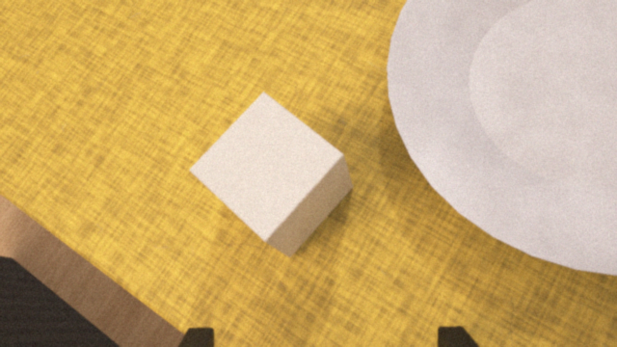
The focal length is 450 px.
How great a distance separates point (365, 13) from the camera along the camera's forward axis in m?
0.230

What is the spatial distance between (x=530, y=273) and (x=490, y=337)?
30 millimetres

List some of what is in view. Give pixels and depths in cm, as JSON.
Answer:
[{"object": "plate", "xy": [516, 119], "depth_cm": 19.5}, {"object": "block", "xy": [275, 174], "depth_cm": 16.5}]

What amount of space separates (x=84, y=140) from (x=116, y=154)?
0.070ft

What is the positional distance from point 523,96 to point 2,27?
291mm

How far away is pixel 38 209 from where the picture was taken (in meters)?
0.227

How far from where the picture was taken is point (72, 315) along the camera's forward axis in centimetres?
107.1

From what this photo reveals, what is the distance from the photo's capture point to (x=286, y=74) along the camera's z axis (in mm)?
227

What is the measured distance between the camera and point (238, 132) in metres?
0.174

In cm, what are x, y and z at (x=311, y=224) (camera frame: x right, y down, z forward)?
(0.1, 2.1, 18.9)

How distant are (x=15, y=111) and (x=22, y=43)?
0.145 ft

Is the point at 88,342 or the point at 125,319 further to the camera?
the point at 125,319

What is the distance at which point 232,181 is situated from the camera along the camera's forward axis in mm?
168

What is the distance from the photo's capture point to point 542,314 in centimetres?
17.4

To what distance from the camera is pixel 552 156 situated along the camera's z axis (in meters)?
0.188

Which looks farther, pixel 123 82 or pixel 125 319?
pixel 125 319

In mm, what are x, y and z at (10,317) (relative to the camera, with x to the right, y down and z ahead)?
(-580, 280, 882)

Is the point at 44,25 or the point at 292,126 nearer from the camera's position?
the point at 292,126
